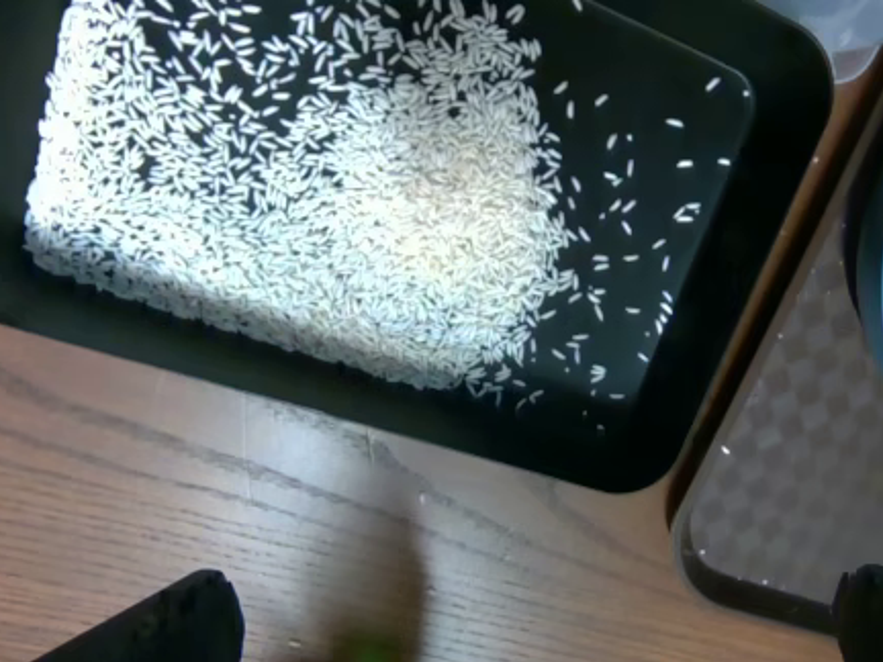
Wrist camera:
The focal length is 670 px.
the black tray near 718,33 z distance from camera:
25 centimeters
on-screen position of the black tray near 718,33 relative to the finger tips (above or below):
above
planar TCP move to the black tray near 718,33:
right: 7 centimeters, up: 8 centimeters
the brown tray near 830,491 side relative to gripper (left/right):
right
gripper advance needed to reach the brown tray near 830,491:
20 centimeters
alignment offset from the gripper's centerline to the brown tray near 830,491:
right: 15 centimeters, down: 13 centimeters
